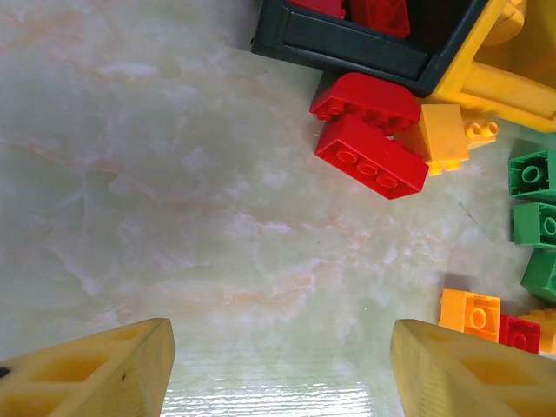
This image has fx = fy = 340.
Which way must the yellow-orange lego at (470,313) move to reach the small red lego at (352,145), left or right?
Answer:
left
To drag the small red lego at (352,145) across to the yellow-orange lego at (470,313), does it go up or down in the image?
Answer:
down
